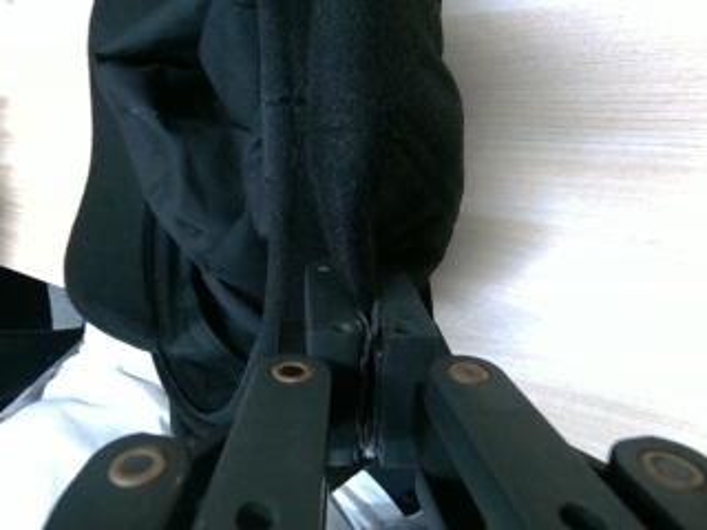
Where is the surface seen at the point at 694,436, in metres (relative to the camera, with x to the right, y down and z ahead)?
(0.133, 0.067, 0.201)

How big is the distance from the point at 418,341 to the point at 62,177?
39.8 centimetres

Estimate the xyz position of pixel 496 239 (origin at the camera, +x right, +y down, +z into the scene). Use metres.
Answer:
(0.062, -0.011, 0.219)

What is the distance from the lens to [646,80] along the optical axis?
18.0 cm

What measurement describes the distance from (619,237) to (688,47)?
0.068 m

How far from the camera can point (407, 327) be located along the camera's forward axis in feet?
0.267

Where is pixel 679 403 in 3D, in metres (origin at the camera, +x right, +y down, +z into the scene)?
(0.127, 0.054, 0.201)

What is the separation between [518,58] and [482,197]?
0.057 m

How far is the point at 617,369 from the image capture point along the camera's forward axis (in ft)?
0.684

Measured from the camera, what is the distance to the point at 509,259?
0.219 meters

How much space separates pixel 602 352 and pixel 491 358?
0.151ft

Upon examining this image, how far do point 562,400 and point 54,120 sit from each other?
403 millimetres

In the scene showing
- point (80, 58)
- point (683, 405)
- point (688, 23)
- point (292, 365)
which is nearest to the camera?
point (292, 365)

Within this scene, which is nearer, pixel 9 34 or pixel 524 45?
pixel 524 45

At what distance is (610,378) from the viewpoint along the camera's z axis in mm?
210

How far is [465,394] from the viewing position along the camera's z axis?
6.9 centimetres

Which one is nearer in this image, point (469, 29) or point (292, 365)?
point (292, 365)

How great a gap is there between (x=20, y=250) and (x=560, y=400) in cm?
47.7

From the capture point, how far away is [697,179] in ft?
0.590

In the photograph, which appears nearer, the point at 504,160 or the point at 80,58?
the point at 504,160

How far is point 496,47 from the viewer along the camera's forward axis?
0.655 ft

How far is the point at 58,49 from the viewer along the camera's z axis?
33.9cm

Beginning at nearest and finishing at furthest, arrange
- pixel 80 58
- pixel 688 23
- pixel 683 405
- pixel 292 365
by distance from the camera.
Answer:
1. pixel 292 365
2. pixel 688 23
3. pixel 683 405
4. pixel 80 58
